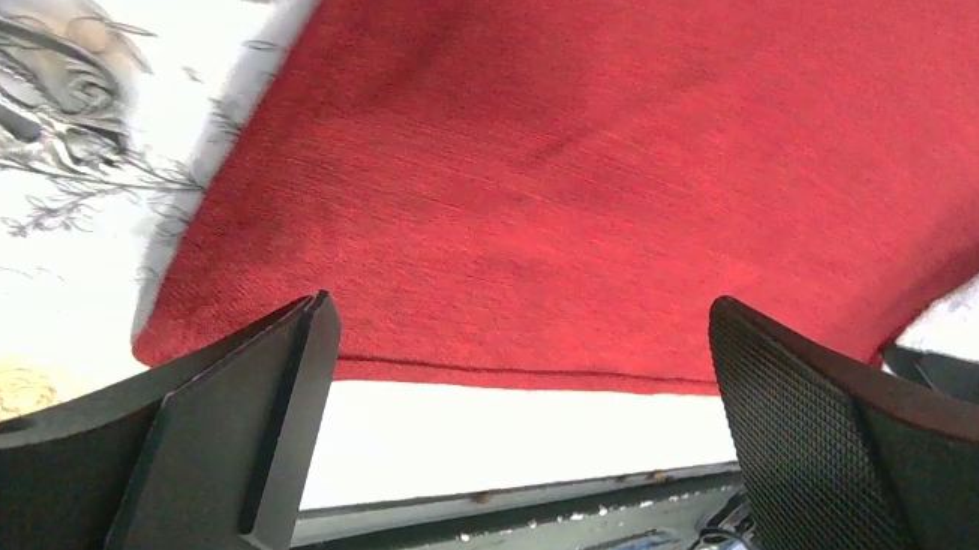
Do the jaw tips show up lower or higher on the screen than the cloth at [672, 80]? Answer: lower
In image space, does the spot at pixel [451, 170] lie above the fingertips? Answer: yep
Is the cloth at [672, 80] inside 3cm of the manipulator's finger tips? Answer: nope
